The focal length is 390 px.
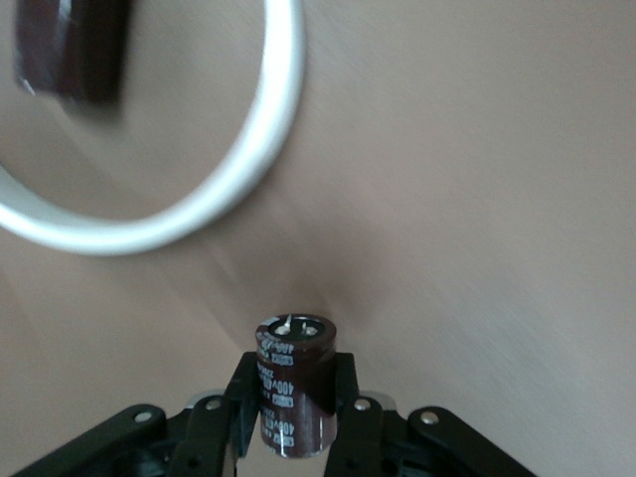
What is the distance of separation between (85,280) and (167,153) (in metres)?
0.07

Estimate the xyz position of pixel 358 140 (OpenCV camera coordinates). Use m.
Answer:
(0.015, -0.042, 0.160)

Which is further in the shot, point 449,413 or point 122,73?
point 122,73

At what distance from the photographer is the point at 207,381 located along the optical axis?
0.19m

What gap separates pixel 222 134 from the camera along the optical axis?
0.539ft

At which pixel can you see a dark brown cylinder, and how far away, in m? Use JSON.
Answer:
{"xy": [69, 50], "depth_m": 0.143}

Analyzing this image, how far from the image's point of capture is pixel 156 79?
0.16m

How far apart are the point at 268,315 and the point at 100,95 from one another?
11.8 centimetres

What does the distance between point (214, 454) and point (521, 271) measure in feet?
0.46

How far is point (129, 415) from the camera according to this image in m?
0.11

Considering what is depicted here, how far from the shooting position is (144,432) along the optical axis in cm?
10.4

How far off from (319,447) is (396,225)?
9.2 cm

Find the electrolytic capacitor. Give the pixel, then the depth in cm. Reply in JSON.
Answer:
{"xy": [296, 384], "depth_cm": 13.1}

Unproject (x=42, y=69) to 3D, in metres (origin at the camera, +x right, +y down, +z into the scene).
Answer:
(-0.103, -0.064, 0.142)

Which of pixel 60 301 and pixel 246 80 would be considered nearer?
pixel 246 80

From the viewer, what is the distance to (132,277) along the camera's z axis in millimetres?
180

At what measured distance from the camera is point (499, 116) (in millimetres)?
153

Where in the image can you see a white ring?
(200, 199)

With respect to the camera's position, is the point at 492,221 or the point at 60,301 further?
the point at 60,301

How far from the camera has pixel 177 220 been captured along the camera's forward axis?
0.505ft
